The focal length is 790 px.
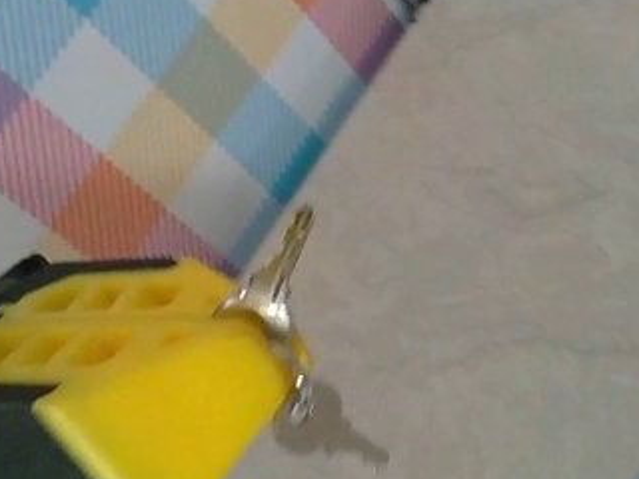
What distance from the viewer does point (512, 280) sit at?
21.23 inches

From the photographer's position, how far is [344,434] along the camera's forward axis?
548mm

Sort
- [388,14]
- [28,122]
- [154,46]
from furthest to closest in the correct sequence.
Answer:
[388,14], [154,46], [28,122]

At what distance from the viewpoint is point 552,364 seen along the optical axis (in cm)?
47.8

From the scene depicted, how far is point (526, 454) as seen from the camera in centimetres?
45.1

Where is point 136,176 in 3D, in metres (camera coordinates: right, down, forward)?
(-0.180, -0.062, 0.763)

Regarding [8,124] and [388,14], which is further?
[388,14]

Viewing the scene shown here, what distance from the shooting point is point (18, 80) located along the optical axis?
27.00 inches

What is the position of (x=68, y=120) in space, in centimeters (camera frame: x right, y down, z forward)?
(-23.3, -11.0, 71.7)

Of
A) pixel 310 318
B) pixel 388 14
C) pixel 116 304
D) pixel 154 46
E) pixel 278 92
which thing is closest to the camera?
pixel 116 304

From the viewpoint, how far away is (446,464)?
1.574 ft

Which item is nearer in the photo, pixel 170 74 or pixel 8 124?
pixel 8 124

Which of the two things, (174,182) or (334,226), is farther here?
(174,182)

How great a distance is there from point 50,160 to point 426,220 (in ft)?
1.134

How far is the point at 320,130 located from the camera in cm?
88.9

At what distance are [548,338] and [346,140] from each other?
35.5cm

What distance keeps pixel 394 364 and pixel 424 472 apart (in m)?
0.093

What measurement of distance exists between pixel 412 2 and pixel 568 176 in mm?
428

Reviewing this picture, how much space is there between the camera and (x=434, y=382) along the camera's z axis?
1.728 feet

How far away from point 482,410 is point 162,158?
428 millimetres

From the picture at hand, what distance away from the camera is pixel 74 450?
0.401ft

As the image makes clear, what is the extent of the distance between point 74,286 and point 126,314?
0.024 m

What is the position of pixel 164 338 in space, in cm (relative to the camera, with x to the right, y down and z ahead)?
(-2.6, 1.7, 13.2)
